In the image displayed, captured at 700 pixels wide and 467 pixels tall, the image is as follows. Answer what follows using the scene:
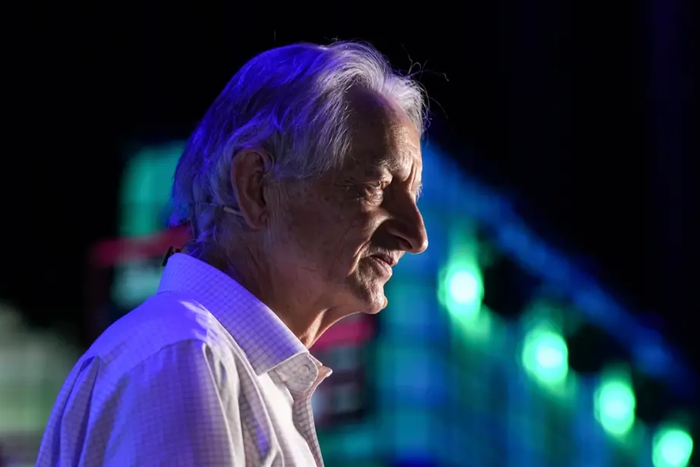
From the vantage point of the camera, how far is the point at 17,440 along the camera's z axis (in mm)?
8140

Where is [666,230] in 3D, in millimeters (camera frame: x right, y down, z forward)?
(1334, -11, 7761)

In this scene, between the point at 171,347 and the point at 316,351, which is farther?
the point at 316,351

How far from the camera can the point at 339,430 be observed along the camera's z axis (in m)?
7.71

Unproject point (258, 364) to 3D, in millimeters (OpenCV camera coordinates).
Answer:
(-83, 119, 1664)

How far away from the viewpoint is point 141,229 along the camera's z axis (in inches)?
320

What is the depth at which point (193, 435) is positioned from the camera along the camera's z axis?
4.52 ft

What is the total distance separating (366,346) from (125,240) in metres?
1.19

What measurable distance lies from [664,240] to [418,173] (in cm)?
582

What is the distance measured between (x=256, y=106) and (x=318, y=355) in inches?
239

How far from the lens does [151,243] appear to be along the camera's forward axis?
8.10 meters

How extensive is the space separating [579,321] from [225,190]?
6.26m

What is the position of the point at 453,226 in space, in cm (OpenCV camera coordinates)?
(45, -3, 806)

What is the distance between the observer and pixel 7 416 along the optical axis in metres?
8.16

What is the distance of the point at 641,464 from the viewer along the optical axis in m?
7.93

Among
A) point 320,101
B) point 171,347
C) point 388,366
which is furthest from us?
point 388,366

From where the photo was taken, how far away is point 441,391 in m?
7.86

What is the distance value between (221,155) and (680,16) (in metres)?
6.08

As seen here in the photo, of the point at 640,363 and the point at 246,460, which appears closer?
the point at 246,460

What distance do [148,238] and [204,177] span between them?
20.2 ft

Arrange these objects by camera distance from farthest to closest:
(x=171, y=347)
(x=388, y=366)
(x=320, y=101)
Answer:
(x=388, y=366), (x=320, y=101), (x=171, y=347)

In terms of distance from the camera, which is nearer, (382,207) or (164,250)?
(382,207)

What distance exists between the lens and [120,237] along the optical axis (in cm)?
812
